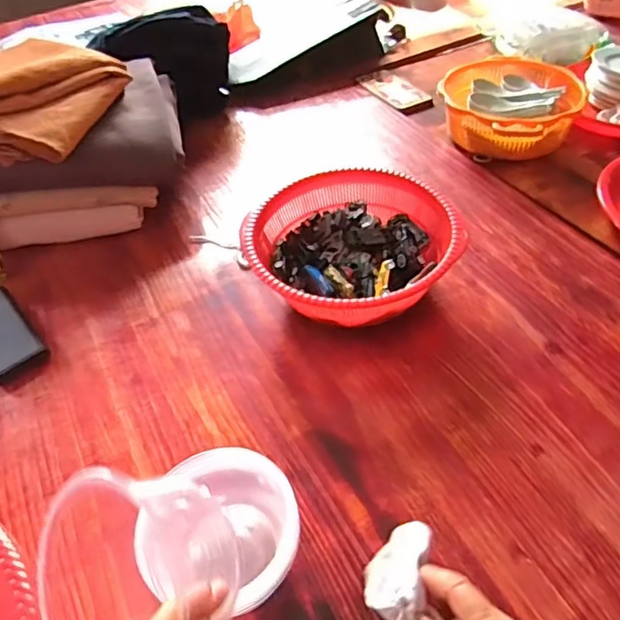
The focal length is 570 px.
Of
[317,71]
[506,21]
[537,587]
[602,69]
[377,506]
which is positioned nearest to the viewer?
[537,587]

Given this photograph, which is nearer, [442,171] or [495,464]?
[495,464]

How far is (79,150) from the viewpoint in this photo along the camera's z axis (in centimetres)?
73.5

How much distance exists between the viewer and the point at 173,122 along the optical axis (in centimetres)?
82.1

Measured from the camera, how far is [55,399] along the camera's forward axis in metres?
0.617

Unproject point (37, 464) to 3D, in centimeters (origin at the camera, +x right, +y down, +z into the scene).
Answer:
(-26.3, 14.9, 56.6)

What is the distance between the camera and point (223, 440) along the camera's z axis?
559mm

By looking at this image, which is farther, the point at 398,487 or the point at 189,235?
the point at 189,235

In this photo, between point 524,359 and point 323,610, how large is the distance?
313mm

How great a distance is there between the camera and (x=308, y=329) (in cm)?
64.5

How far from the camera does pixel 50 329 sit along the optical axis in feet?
2.226

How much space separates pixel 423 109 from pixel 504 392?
0.593 m

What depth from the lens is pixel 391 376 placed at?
0.586 m

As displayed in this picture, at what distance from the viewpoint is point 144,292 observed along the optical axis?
0.708 m

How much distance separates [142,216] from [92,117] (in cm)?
14.0

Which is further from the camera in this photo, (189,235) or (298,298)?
(189,235)

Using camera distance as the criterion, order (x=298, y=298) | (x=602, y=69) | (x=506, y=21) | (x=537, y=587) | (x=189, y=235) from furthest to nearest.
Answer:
1. (x=506, y=21)
2. (x=602, y=69)
3. (x=189, y=235)
4. (x=298, y=298)
5. (x=537, y=587)

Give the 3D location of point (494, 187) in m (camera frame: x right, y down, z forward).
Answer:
(0.263, -0.174, 0.787)

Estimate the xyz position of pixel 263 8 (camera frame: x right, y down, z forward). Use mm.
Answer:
(-108, -710, 1313)

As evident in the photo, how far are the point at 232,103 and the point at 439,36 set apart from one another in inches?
18.71

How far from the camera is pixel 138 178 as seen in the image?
775 mm

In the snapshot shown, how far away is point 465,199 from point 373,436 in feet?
1.263

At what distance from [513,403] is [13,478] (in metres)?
0.487
